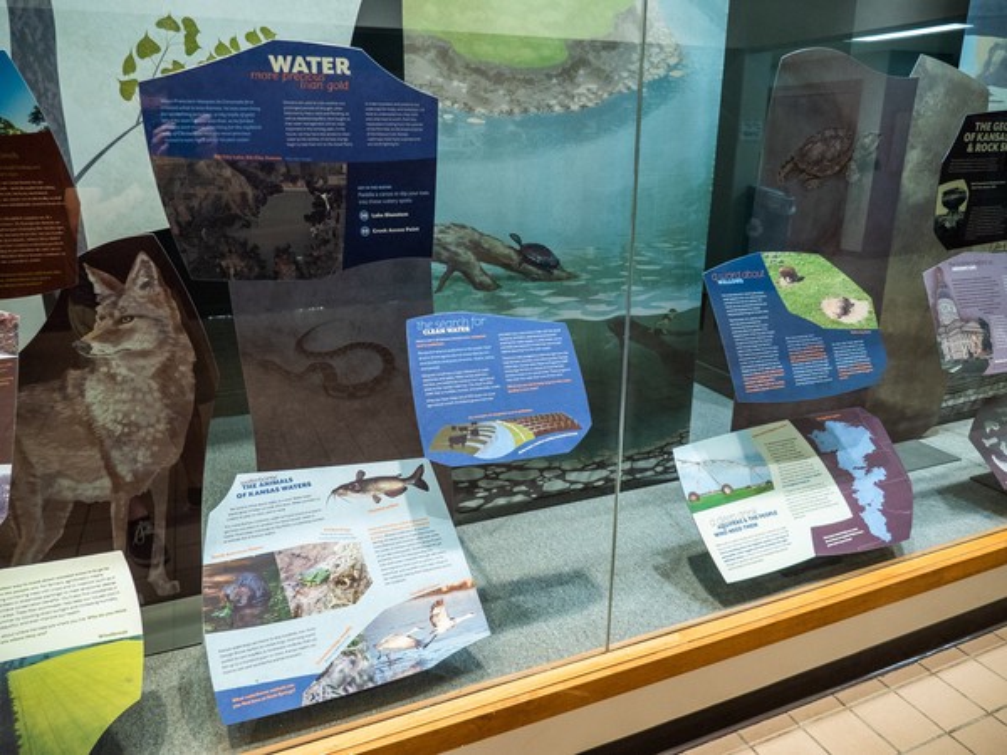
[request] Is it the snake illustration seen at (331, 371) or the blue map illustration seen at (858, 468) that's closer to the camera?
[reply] the snake illustration
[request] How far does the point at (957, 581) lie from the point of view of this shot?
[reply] 258.9 cm
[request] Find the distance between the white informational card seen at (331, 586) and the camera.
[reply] 207.0 cm
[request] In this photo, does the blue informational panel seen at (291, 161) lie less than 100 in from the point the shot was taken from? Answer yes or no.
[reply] yes
